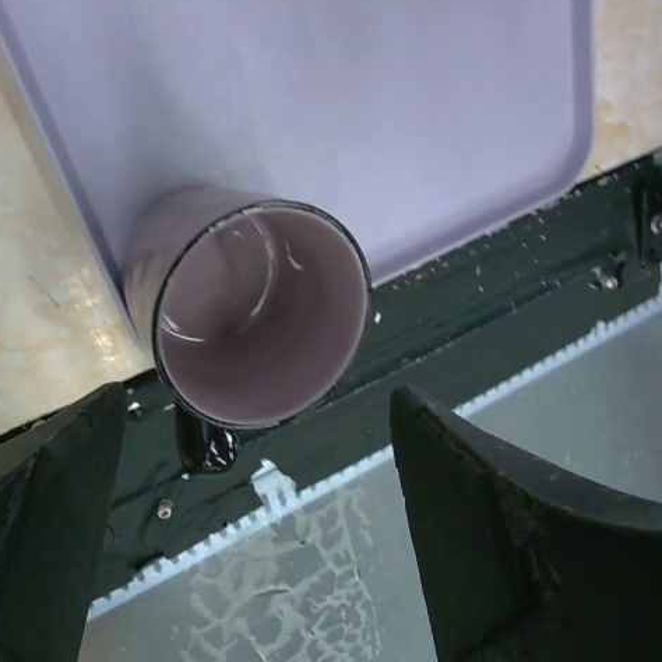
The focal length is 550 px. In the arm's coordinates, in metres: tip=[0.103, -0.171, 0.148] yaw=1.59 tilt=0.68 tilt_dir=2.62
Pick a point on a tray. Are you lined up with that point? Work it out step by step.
Tray: at (426, 118)
Going straight down, the gripper lands at: (157, 290)
Gap right in the picture ≈ 0.155 m
Gap up in the picture ≈ 0.083 m
Picture right, in the arm's axes = (cos(yaw), sin(yaw)) = (cos(1.59), sin(1.59)) = (-0.019, 1.000)
Picture up, in the arm's axes = (-sin(yaw), cos(yaw)) = (-1.000, -0.019)
Move = gap right × picture right + gap up × picture up = 0.155 × (-0.019, 1.000) + 0.083 × (-1.000, -0.019) = (-0.086, 0.153) m
New position = tip + move = (0.103, -0.171) + (-0.086, 0.153) = (0.017, -0.018) m
Distance to move = √((-0.086)² + 0.153²) = 0.176 m
Lined up (within 0.02 m)? 0.176 ≥ 0.02, so no
